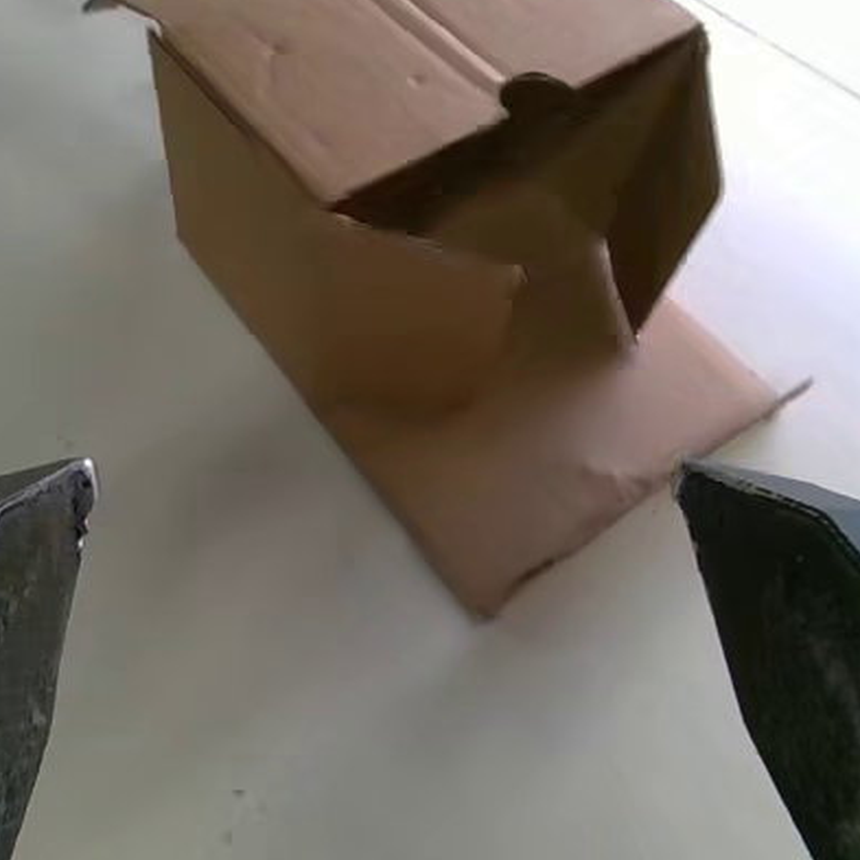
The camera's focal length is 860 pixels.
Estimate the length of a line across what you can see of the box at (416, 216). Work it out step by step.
Real span ≈ 11.8 cm
Opposite edges: (255, 334), (691, 18)
Span in pixels = √((691 - 255)² + (334 - 18)²) = 538 px
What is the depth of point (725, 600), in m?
0.093
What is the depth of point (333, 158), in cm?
16.1
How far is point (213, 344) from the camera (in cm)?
21.4
